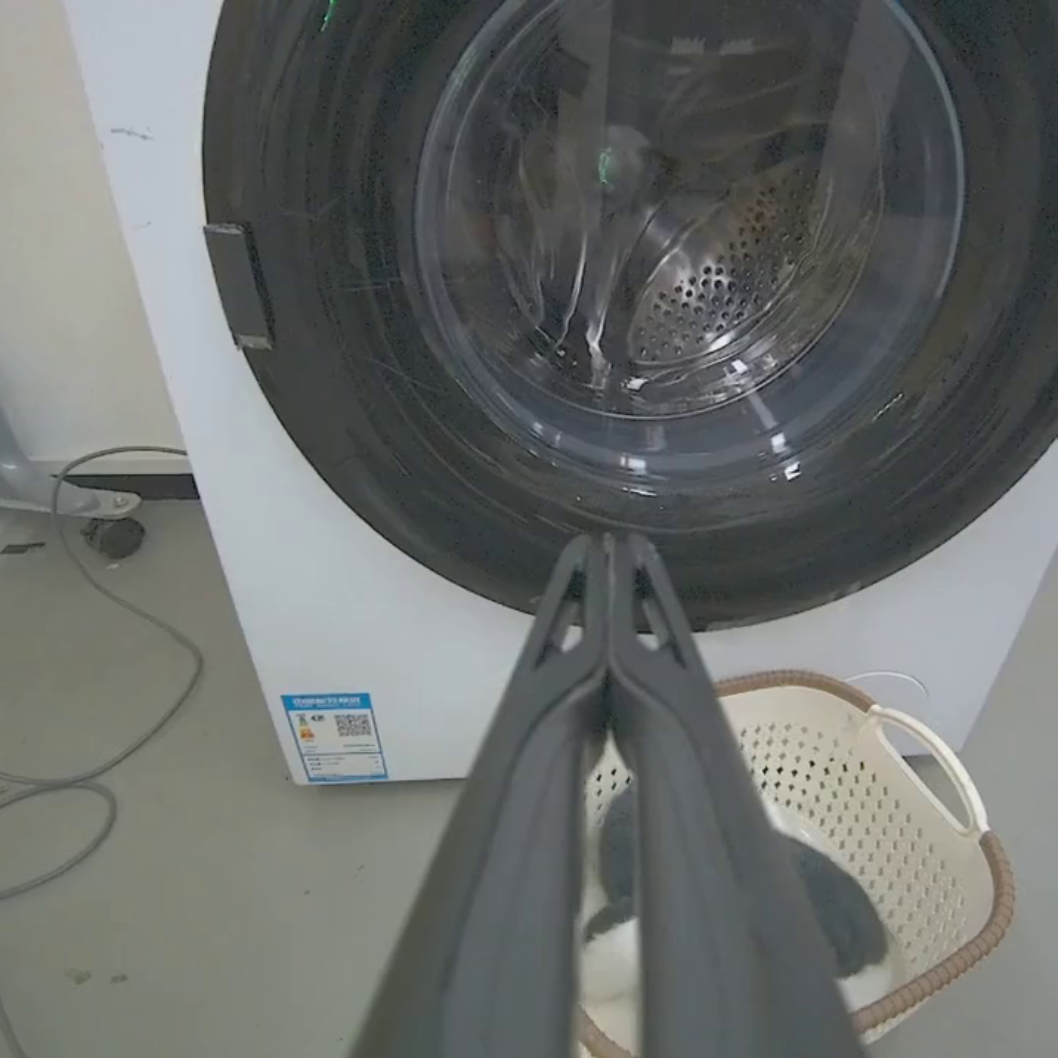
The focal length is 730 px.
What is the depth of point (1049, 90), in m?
0.351
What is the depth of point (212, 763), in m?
0.686
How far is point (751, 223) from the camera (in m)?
0.449
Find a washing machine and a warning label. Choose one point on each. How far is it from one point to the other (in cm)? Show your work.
Washing machine: at (686, 271), depth ≈ 46.5 cm
Warning label: at (331, 718), depth ≈ 58.4 cm
Gap in the image plane ≈ 42.6 cm
Depth gap = 58.4 - 46.5 = 11.9 cm
Straight-line distance = √(gap in the image plane² + depth gap²) = √(42.6² + 11.9²) = 44.2 cm
